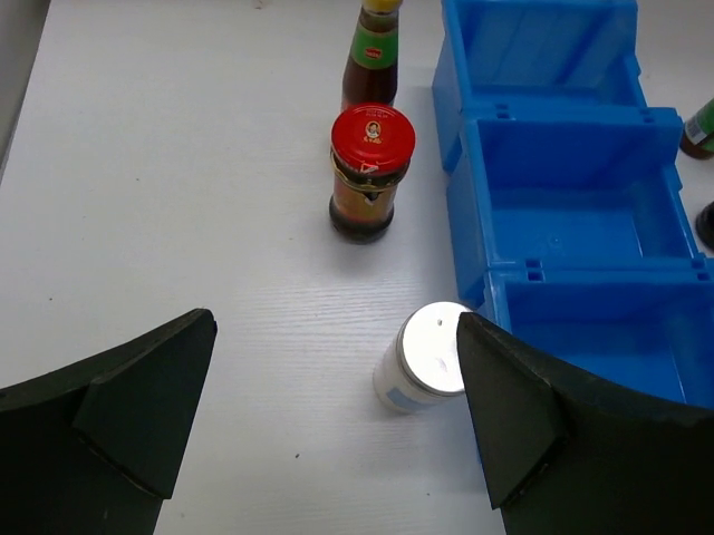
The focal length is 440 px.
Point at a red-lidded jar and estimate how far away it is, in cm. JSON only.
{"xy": [373, 136], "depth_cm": 33.7}
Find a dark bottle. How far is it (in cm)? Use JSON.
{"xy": [370, 71], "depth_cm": 37.9}
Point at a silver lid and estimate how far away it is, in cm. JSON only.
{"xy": [430, 353], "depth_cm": 26.4}
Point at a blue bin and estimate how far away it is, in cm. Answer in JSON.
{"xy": [551, 190], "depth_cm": 48.6}
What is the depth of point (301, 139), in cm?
49.6
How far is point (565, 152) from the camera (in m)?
0.425
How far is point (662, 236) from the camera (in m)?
0.441
